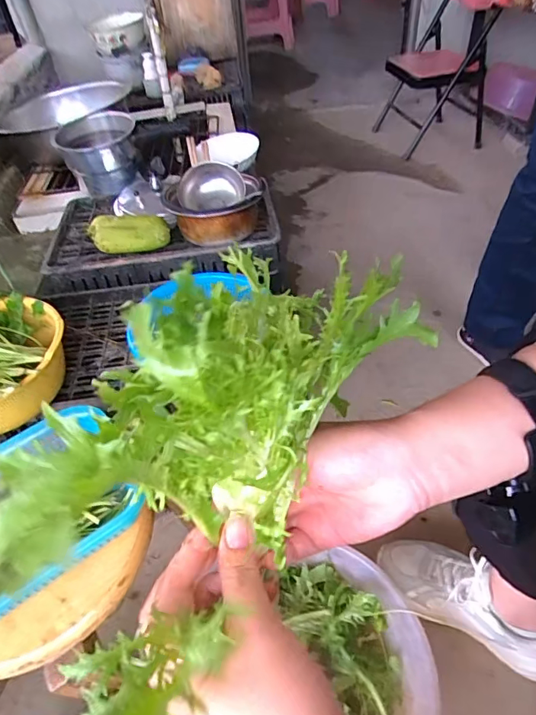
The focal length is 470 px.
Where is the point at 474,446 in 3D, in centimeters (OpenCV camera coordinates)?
(12.2, 5.2, 27.0)

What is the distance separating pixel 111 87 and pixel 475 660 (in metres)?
1.57

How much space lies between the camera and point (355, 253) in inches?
53.42

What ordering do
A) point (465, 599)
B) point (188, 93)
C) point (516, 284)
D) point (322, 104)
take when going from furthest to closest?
point (322, 104) > point (188, 93) > point (516, 284) > point (465, 599)

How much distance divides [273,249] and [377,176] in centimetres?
102.2

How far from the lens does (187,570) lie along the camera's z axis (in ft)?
0.78

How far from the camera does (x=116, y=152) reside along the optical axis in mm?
1125

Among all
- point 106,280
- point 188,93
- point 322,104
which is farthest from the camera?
point 322,104

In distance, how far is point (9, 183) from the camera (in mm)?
1286

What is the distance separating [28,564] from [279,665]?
122mm

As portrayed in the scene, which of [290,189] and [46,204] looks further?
[290,189]

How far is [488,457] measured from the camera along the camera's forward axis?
271mm

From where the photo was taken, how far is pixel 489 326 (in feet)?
3.04

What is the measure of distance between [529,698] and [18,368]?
0.79 meters

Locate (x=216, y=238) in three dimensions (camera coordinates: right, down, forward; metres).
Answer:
(-0.099, -0.233, 0.927)

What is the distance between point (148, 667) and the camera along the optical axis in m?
0.20

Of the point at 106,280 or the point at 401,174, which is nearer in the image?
the point at 106,280

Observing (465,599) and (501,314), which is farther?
(501,314)

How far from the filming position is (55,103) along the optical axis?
4.413 ft

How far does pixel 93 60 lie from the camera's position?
5.700 feet

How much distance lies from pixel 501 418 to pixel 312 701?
178mm

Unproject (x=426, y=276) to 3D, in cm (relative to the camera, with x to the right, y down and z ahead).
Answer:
(43.7, -22.2, 127.5)

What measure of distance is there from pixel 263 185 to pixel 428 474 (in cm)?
81.8
